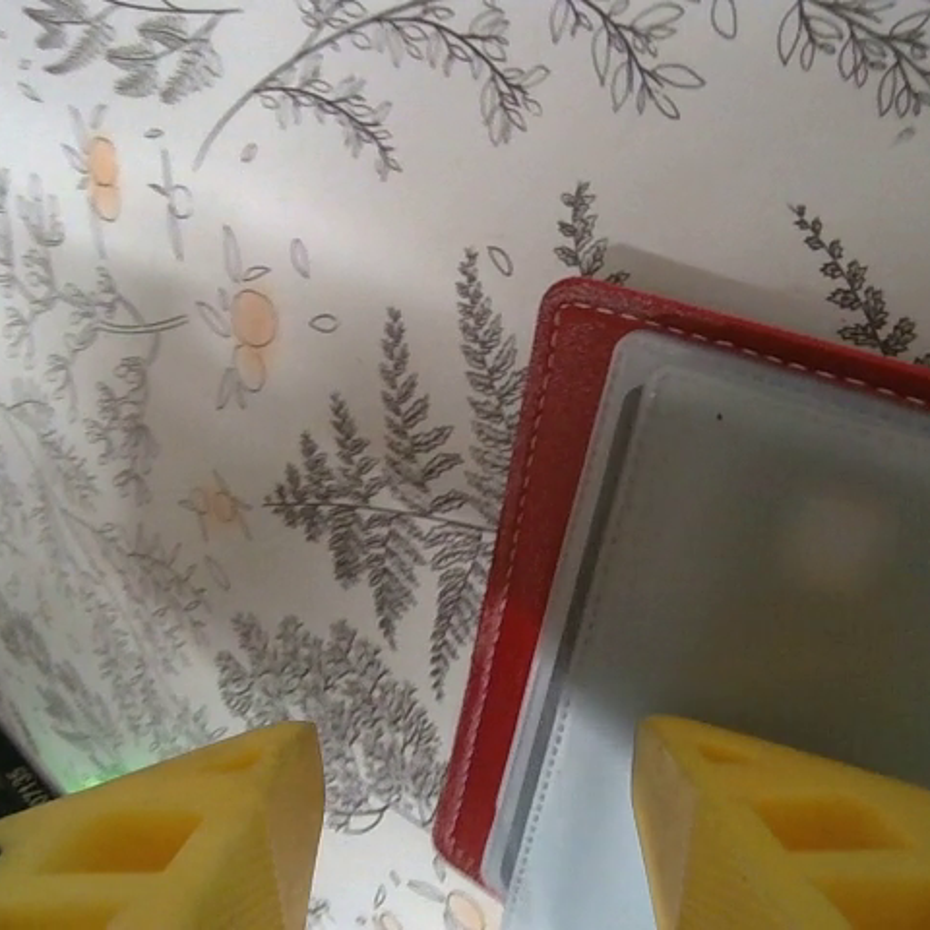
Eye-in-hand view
Need to align with the red card holder at (586, 318): what's my horizontal and vertical correction?
a. 0.014 m to the right and 0.048 m down
b. 0.014 m to the right and 0.048 m up
b.
Where along the depth axis is the red card holder at (586, 318), counting from the camera?
a. 0.170 m
b. 0.097 m
c. 0.518 m
d. 0.297 m
b.
